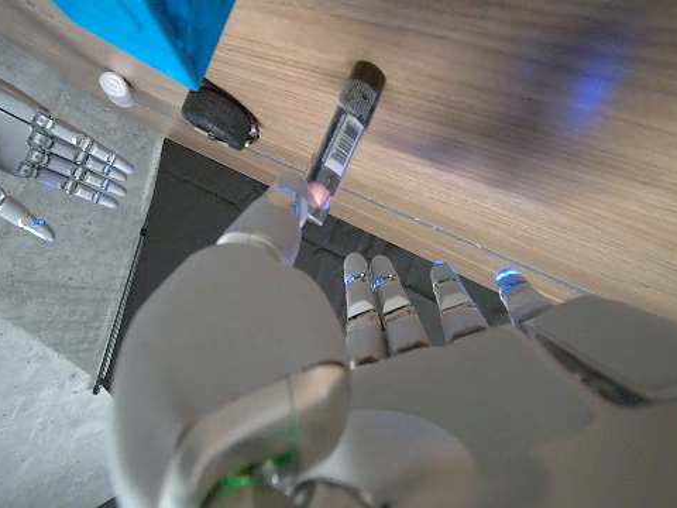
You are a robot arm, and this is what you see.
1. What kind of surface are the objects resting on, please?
A light brown wood-grain surface.
2. How far does pixel (605,27) lie from the point of view of this shot?
I'd estimate 93 mm.
3. Which is at a greater distance from the camera, pixel (508,55) or pixel (313,258)?
Pixel (313,258) is deeper.
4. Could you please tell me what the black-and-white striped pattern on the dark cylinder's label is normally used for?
It is a barcode, which is normally scanned to identify a product.
5. When you look at this picture and think about how far things are from the camera, which would you say is nearer, pixel (59,50) or pixel (203,61)?
That's pixel (203,61).
6. please estimate depth for the point at (347,123)
Roughly 154 mm.
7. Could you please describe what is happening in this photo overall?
A grey robotic hand with small blue lights on its fingers is held near the edge of a wooden surface, with its thumb close to a dark cylindrical object that has a barcode label. A bright blue object, a small black item and a small white round item are also near the edge. Another robotic hand is visible at the left, above a grey floor.
